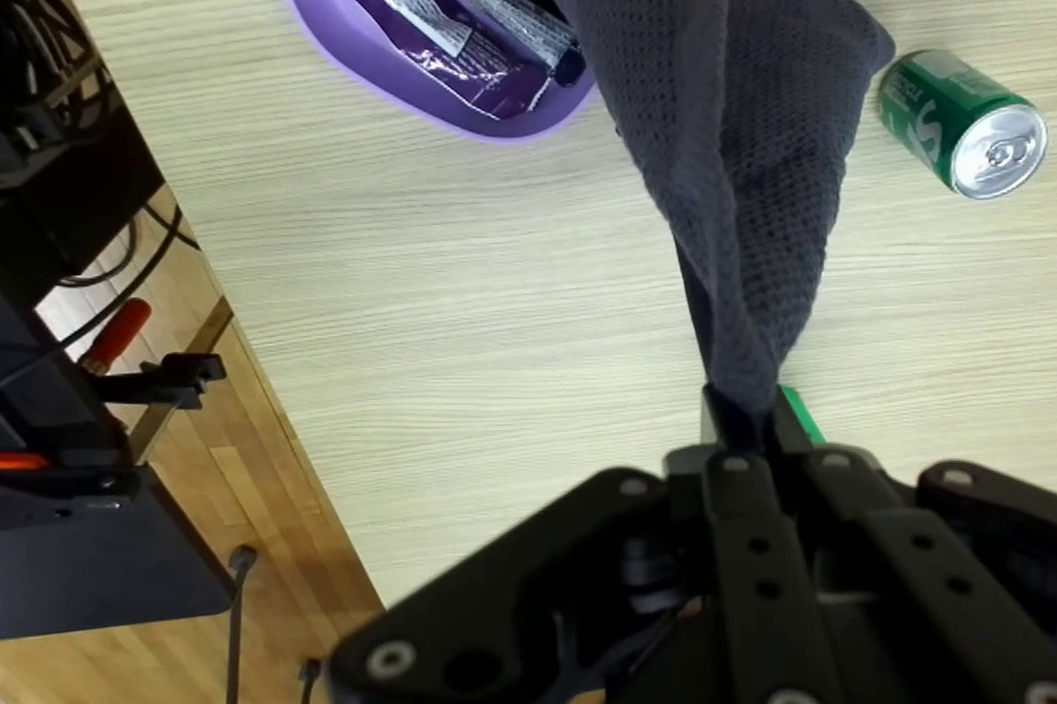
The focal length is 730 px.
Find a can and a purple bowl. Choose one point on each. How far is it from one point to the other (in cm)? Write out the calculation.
Can: pixel (969, 127), depth ≈ 38.4 cm
Purple bowl: pixel (344, 31), depth ≈ 41.5 cm
Difference in the image plane ≈ 34.4 cm
Depth difference = 41.5 - 38.4 = 3.1 cm
Total distance = √(difference in the image plane² + depth difference²) = √(34.4² + 3.1²) = 34.5 cm
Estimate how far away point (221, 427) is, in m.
1.619
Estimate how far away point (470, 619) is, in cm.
9.1
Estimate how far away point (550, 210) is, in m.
0.513
